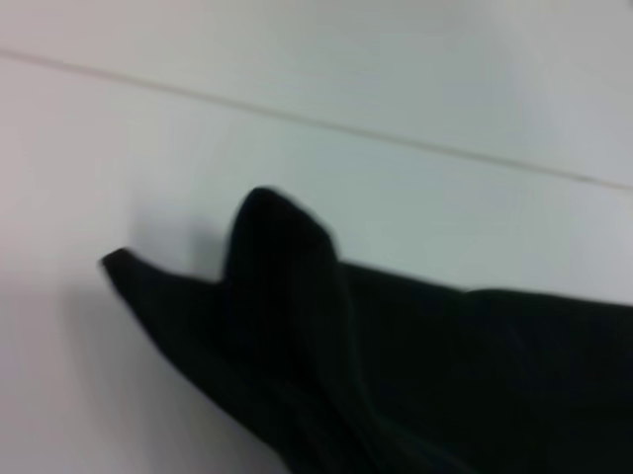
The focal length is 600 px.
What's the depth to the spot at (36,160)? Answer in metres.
0.290m

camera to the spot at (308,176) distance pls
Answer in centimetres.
38.2cm

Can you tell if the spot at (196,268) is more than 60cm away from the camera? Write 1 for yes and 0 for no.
0

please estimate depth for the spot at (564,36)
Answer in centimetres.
76.9cm

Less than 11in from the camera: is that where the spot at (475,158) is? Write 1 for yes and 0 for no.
0

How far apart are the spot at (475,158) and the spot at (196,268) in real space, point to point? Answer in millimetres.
287mm

